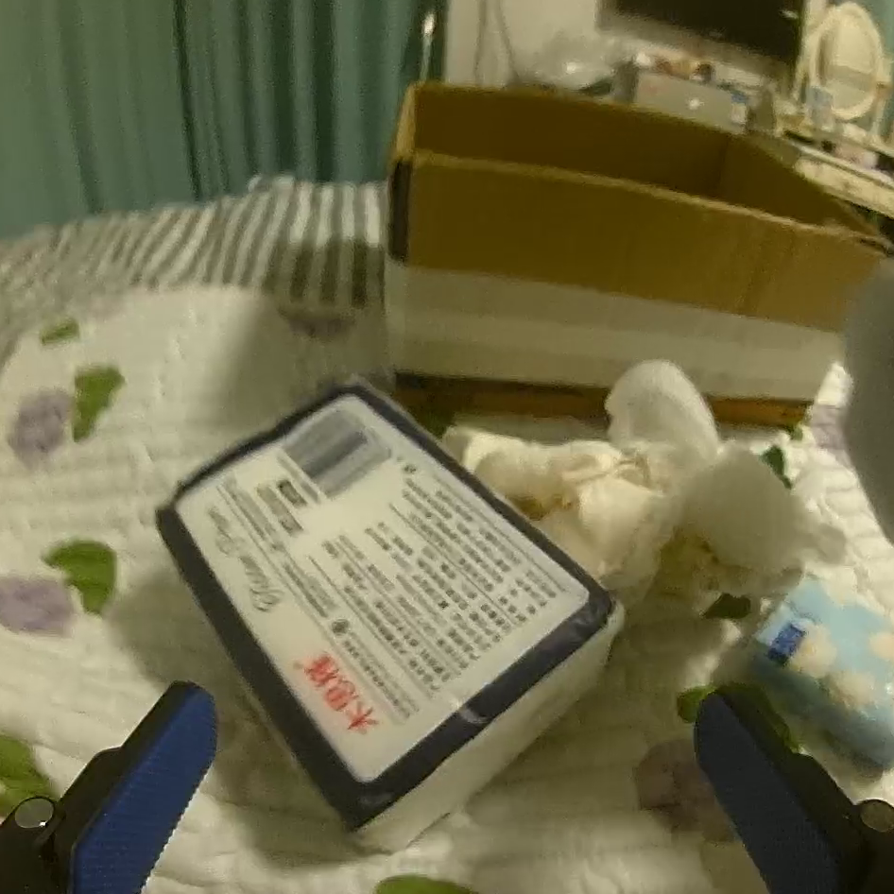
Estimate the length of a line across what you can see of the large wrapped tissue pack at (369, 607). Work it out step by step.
Real size ≈ 7.9 cm
Opposite edges: (250, 700), (506, 502)
Size in the image = sqrt((506 - 250)^2 + (700 - 502)^2) = 324 px
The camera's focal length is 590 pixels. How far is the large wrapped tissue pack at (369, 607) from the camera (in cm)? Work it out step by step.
Depth = focal length * real size / size in the image = 590 * 7.9 / 324 = 14.4 cm
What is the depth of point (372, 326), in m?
0.29
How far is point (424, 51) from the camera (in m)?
1.47
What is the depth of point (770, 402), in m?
0.24
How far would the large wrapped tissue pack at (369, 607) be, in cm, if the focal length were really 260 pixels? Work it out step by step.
Depth = focal length * real size / size in the image = 260 * 7.9 / 324 = 6.3 cm
